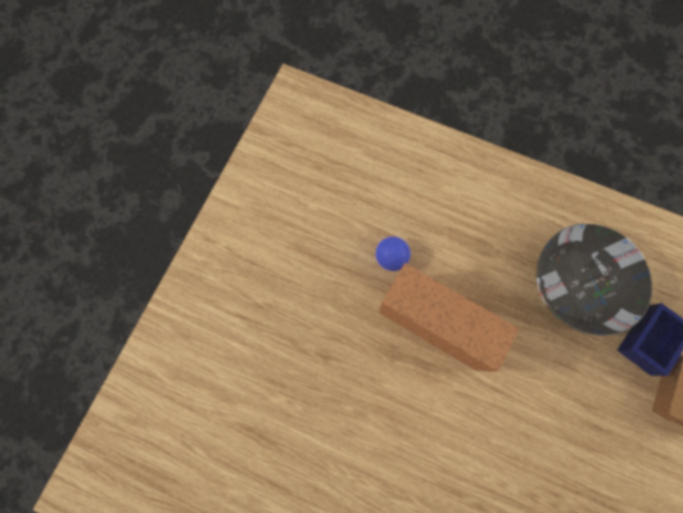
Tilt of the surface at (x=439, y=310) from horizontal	0°
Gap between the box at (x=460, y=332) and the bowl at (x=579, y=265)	8 centimetres
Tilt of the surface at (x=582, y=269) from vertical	90°
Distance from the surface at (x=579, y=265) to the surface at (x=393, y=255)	32 centimetres
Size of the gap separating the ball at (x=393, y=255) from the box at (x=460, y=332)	1 centimetre
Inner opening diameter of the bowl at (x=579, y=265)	17 centimetres
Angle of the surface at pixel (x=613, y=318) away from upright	34°
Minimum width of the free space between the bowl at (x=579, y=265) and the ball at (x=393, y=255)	20 centimetres
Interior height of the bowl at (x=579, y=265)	6 centimetres
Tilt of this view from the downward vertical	13°
